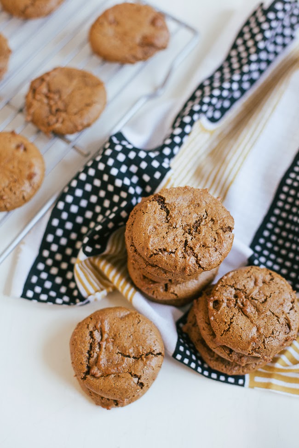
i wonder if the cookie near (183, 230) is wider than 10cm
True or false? False
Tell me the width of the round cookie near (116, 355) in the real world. 6.6cm
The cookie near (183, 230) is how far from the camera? 43.1cm
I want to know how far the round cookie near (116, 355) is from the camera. 45.3cm
